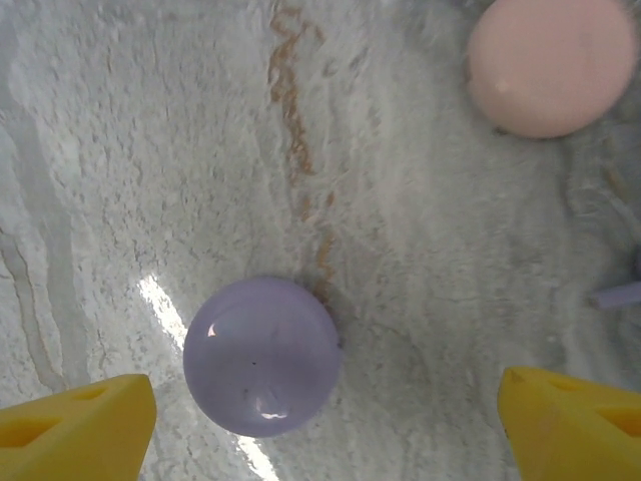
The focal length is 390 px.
jaw tips to the domed lilac case at <262, 356> forward along the tool axis: 0.9 inches
wrist-cam end effector alignment to the pink case at <552, 65>: 2.7 inches to the right / 2.8 inches up
finger-to-lilac earbud stem at <616, 295> gap: 4.0 inches
the domed lilac case at <262, 356> side relative to gripper (left/right): left
fingertips to the pink case at <552, 65> along approach axis: 2.3 inches
